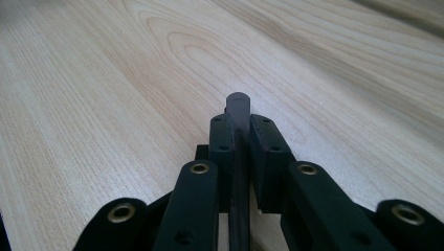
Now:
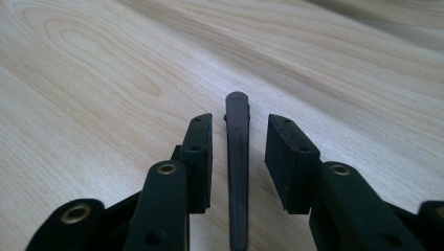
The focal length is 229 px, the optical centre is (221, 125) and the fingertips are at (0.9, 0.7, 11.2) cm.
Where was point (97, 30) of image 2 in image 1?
[226, 52]
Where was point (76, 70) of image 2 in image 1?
[199, 91]
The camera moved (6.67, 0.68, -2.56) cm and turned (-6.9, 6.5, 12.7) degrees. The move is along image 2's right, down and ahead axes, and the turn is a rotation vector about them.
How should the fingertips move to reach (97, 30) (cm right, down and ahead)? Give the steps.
Match in image 1: (226, 52)
Lens distortion: small
With the camera's turn undone = (226, 52) rotated by (6.9, -6.5, -12.7) degrees = (179, 23)
Parallax in x = 179 - 97 = 82 px
Pixels from centre = 179 - 221 = -42 px
Depth = (focal length * move right - pixels from centre * move ahead) / parallax = (229 * 6.67 - (-42) * (-2.56)) / 82 = (1527.43 - 107.52) / 82 = 1419.91 / 82 = 17.3 cm
Right of the camera = (x - centre x) * depth / focal length = (97 - 221) * 17.3 / 229 = -9.4 cm
Down from the camera = (y - centre y) * depth / focal length = (30 - 125) * 17.3 / 229 = -7.2 cm
From the fingertips = (right, down, depth) - fingertips = (-9.4, -7.2, 17.3) - (0.9, 0.7, 11.2) = (-10.3, -7.9, 6.1) cm
Between the fingers? no
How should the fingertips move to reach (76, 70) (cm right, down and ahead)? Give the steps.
Match in image 1: (199, 91)
Lens distortion: small
With the camera's turn undone = (199, 91) rotated by (6.9, -6.5, -12.7) degrees = (161, 70)
Parallax in x = 161 - 76 = 85 px
Pixels from centre = 161 - 221 = -60 px
Depth = (focal length * move right - pixels from centre * move ahead) / parallax = (229 * 6.67 - (-60) * (-2.56)) / 85 = (1527.43 - 153.6) / 85 = 1373.83 / 85 = 16.2 cm
Right of the camera = (x - centre x) * depth / focal length = (76 - 221) * 16.2 / 229 = -10.3 cm
Down from the camera = (y - centre y) * depth / focal length = (70 - 125) * 16.2 / 229 = -3.9 cm
From the fingertips = (right, down, depth) - fingertips = (-10.3, -3.9, 16.2) - (0.9, 0.7, 11.2) = (-11.2, -4.6, 5.0) cm
Between the fingers? no
